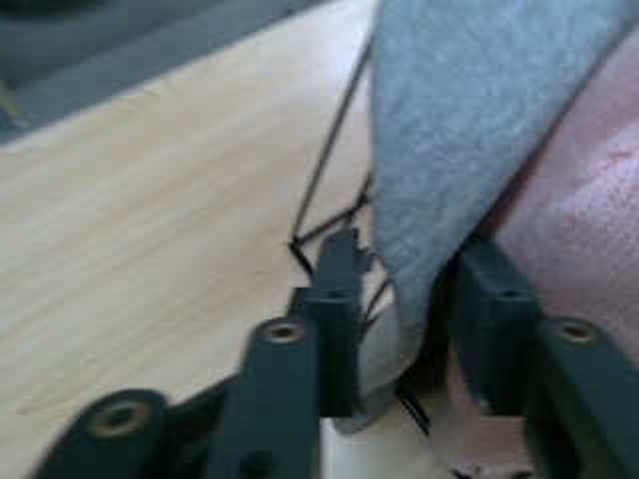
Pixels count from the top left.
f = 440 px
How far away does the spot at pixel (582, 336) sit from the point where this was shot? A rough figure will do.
roughly 7 cm
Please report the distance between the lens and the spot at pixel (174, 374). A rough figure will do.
roughly 22 cm
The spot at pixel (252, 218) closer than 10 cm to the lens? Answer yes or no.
no
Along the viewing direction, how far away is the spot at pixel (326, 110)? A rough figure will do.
roughly 30 cm
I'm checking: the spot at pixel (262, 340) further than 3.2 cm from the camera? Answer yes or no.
yes
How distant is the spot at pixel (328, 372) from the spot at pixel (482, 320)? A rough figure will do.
roughly 3 cm
